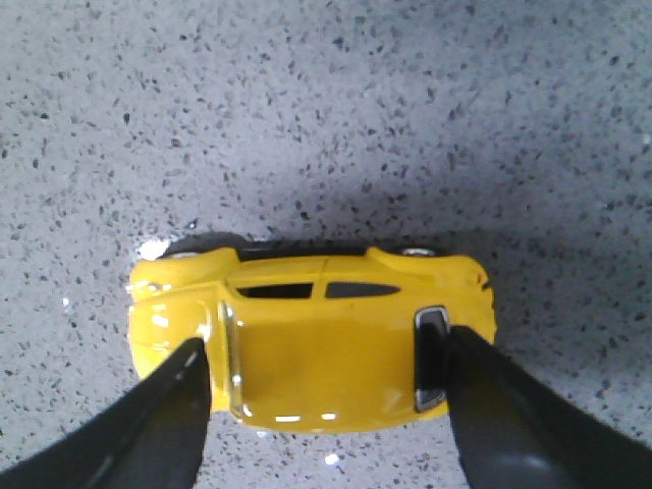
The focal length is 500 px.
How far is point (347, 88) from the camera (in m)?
0.14
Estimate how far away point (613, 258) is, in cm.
14.6
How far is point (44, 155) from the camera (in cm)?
15.6
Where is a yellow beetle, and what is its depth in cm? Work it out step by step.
Pixel: (313, 336)
Edges: (311, 256), (312, 432)
Span in pixels = sqrt((312 - 311)^2 + (432 - 256)^2) = 176 px
Real span ≈ 4.5 cm
Distance from the camera = focal length * real span / span in pixels = 500 * 4.5 / 176 = 12.8 cm
